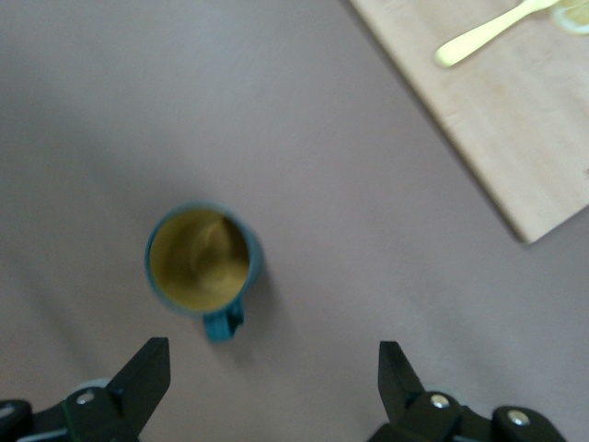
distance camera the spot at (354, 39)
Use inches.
14.8
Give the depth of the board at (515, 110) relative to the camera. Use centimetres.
35.6
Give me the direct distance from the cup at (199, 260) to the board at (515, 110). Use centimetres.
35.2
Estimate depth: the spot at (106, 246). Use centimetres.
36.0
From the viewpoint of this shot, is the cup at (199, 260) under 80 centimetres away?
yes
